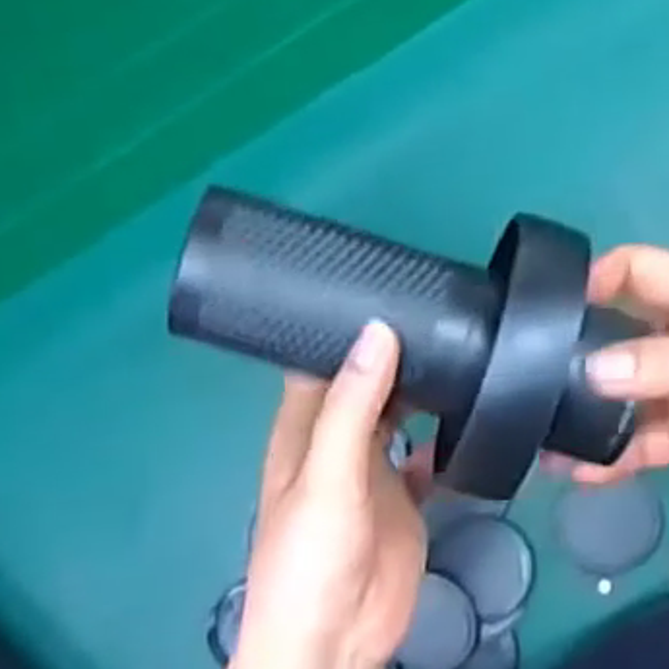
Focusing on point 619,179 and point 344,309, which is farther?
point 619,179

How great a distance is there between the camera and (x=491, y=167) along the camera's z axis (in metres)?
0.638

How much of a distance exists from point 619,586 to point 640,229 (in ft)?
0.629

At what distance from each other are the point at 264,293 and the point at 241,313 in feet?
0.033

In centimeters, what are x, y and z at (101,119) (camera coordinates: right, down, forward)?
(-21.0, -19.4, 114.1)

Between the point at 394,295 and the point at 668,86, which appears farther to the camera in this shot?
the point at 668,86

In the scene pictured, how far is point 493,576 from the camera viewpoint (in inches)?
22.93

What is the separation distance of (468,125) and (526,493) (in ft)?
0.635

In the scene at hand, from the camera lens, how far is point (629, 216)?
640 mm

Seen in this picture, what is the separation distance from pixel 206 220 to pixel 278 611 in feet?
0.432

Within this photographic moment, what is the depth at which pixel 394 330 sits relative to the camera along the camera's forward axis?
1.305 ft

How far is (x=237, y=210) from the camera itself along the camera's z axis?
1.325 ft

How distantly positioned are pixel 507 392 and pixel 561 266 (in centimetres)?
4.6

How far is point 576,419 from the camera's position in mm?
414

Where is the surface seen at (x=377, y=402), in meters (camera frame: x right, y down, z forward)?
(0.014, 0.022, 0.392)

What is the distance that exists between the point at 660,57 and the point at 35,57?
2.216ft

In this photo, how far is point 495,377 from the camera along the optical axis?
382 mm

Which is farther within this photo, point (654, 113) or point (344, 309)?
point (654, 113)

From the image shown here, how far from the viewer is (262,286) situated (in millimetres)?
395

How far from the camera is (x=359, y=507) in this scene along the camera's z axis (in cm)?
39.4

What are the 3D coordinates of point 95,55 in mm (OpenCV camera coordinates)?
(-212, -247, 1125)
